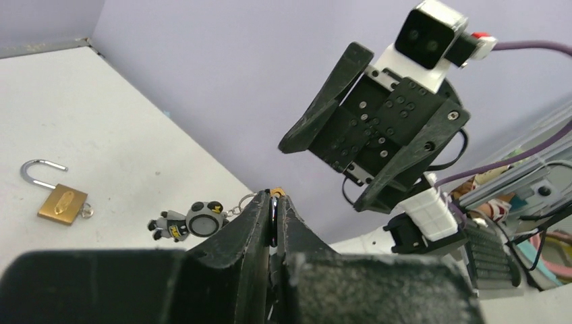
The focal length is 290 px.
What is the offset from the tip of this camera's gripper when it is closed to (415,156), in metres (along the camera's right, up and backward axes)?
(0.100, 0.024, -0.062)

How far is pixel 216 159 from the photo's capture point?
906mm

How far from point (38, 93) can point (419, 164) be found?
74.8 centimetres

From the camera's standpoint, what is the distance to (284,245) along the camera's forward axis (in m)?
0.08

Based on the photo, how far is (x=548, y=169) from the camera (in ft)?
2.02

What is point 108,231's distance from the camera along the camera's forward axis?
0.54 metres

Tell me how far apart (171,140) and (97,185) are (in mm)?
243

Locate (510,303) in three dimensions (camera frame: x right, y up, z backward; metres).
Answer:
(1.657, -1.007, -2.109)

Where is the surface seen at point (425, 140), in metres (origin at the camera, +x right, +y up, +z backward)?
(0.106, 0.019, -0.218)

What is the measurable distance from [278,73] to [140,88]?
1.396 feet

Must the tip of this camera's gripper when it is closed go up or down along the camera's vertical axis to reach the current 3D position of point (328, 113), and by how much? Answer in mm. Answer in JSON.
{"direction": "up", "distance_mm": 58}

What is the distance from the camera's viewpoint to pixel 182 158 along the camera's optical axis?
772mm

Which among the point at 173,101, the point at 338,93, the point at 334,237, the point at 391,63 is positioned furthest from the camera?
the point at 334,237

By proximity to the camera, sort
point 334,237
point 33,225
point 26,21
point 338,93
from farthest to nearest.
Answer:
point 334,237
point 26,21
point 33,225
point 338,93

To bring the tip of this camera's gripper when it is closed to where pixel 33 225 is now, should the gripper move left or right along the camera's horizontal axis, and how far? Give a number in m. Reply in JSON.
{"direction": "left", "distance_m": 0.403}

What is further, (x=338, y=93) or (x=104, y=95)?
(x=104, y=95)

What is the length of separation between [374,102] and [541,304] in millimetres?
2633

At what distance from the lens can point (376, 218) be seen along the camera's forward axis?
2.863ft

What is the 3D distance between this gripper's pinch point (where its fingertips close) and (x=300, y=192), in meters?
0.75

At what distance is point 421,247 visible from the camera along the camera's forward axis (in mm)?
530

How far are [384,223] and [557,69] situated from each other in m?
0.54

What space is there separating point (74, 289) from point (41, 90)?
0.79m

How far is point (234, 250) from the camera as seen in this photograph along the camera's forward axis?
77mm

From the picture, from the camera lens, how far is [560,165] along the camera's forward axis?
60.6 centimetres

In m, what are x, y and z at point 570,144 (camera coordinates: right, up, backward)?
(0.589, 0.043, -0.594)

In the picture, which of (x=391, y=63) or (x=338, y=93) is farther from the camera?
(x=391, y=63)

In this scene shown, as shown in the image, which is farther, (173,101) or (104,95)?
(173,101)
